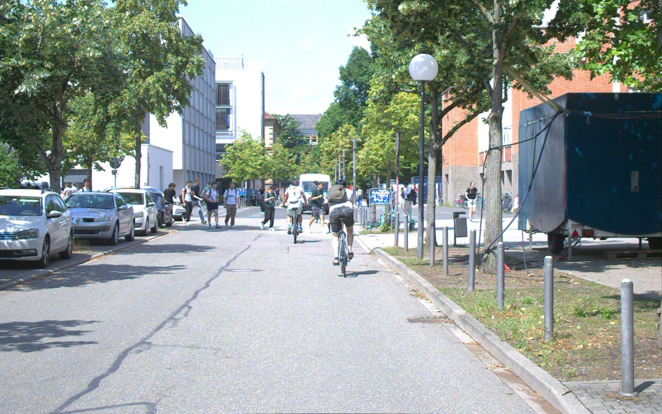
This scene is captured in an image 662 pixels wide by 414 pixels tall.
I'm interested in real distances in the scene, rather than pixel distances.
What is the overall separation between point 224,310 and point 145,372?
16.8ft

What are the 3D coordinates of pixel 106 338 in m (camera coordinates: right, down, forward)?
(-2.26, 1.37, 12.01)

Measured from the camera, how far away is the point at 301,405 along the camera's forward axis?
27.0 feet

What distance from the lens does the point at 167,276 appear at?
2059cm

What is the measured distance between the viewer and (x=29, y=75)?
26.5 metres

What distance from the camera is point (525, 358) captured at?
1001cm

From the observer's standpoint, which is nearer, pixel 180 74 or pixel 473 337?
pixel 473 337

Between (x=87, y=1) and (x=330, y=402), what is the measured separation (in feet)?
66.7

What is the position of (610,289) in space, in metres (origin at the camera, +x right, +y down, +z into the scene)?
(3.67, 1.12, 15.37)

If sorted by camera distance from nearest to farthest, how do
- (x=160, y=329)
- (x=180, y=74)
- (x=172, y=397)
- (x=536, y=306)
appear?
(x=172, y=397), (x=160, y=329), (x=536, y=306), (x=180, y=74)

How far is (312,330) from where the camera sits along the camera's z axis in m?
12.6

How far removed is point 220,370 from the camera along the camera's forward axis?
9860mm

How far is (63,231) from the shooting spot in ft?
75.6

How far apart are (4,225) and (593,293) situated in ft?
37.8

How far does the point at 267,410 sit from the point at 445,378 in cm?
201

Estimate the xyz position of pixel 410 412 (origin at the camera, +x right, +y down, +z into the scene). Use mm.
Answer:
(554, 1411, 8027)

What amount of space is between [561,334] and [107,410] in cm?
471

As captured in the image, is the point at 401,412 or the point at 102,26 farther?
the point at 102,26

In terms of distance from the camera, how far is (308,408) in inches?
321

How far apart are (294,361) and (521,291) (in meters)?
6.18

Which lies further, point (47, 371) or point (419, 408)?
point (47, 371)

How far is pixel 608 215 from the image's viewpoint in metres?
21.1

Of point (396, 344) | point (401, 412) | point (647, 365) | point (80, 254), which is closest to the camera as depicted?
point (401, 412)
